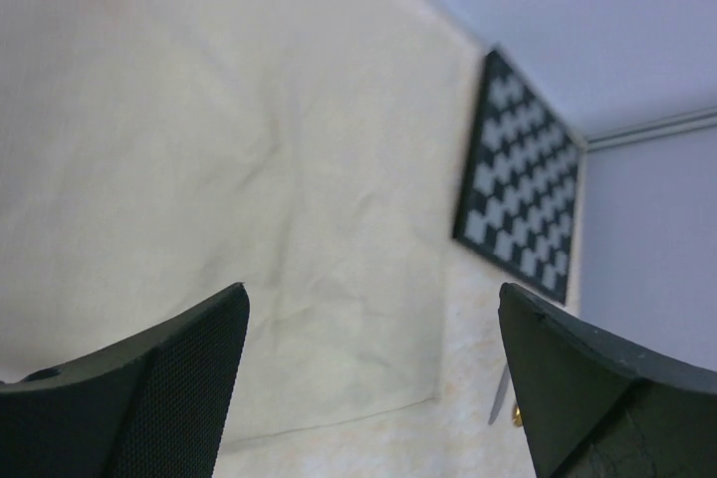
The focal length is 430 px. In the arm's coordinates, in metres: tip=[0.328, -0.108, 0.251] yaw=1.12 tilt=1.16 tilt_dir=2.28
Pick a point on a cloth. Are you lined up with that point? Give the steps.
Cloth: at (200, 144)
Going straight down, the gripper lands at: (160, 293)
Error right in the picture ≈ 0.022 m
Error up in the picture ≈ 0.122 m
Picture right, in the arm's axes = (cos(yaw), sin(yaw)) = (cos(1.12), sin(1.12)) = (0.436, 0.900)
Picture up, in the arm's axes = (-sin(yaw), cos(yaw)) = (-0.900, 0.436)
Move = error right × picture right + error up × picture up = 0.022 × (0.436, 0.900) + 0.122 × (-0.900, 0.436) = (-0.100, 0.073) m
Goal = tip + move = (0.328, -0.108) + (-0.100, 0.073) = (0.228, -0.035) m
Length of the move = √((-0.100)² + 0.073²) = 0.124 m
Lined up (within 0.02 m)? 0.124 ≥ 0.02, so no
